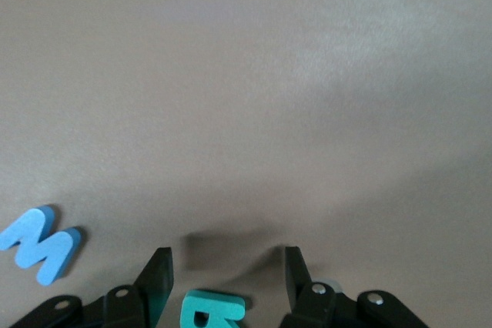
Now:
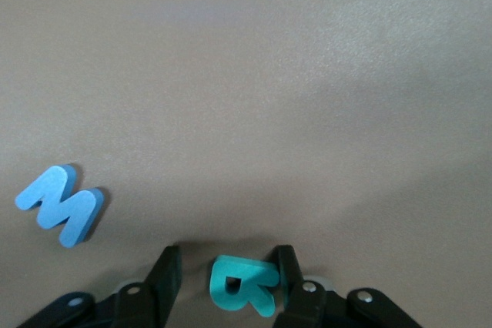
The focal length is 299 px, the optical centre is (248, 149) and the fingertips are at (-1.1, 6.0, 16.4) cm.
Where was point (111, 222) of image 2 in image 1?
[87, 259]
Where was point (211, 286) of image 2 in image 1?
[181, 321]
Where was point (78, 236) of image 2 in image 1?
[55, 274]
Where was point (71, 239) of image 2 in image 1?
[48, 277]
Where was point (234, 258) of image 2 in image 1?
[202, 293]
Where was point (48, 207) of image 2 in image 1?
[26, 247]
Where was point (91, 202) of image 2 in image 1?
[68, 242]
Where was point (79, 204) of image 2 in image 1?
[57, 244]
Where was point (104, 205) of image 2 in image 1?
[81, 244]
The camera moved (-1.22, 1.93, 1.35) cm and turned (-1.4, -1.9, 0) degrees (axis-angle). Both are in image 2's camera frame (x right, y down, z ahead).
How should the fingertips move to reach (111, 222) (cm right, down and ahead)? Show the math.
Match in image 1: (87, 259)
Lens distortion: small
Without the rotation = (87, 259) rotated by (1.4, 1.9, 0) degrees = (101, 249)
Disparity in y = 249 - 222 = 27 px
Pixels from centre = 249 - 149 = 100 px
Depth = (focal length × move down - pixels from centre × move ahead) / disparity = (299 × 1.93 - 100 × 1.35) / 27 = (577.07 - 135) / 27 = 442.07 / 27 = 16.4 cm
Right of the camera = (x - centre x) × depth / focal length = (111 - 248) × 16.4 / 299 = -7.5 cm
Down from the camera = (y - centre y) × depth / focal length = (222 - 149) × 16.4 / 299 = 4.0 cm
From the fingertips = (right, down, depth) - fingertips = (-7.5, 4.0, 16.4) - (-1.1, 6.0, 16.4) = (-6.4, -2.0, 0.0) cm
Between the fingers? no
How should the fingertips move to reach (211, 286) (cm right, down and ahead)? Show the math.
Match in image 1: (181, 321)
Lens distortion: small
Without the rotation = (181, 321) rotated by (1.4, 1.9, 0) degrees = (192, 310)
Disparity in y = 310 - 286 = 24 px
Pixels from centre = 310 - 149 = 161 px
Depth = (focal length × move down - pixels from centre × move ahead) / disparity = (299 × 1.93 - 161 × 1.35) / 24 = (577.07 - 217.35) / 24 = 359.72 / 24 = 15.0 cm
Right of the camera = (x - centre x) × depth / focal length = (211 - 248) × 15.0 / 299 = -1.9 cm
Down from the camera = (y - centre y) × depth / focal length = (286 - 149) × 15.0 / 299 = 6.9 cm
From the fingertips = (right, down, depth) - fingertips = (-1.9, 6.9, 15.0) - (-1.1, 6.0, 16.4) = (-0.8, 0.9, -1.4) cm
Between the fingers? yes
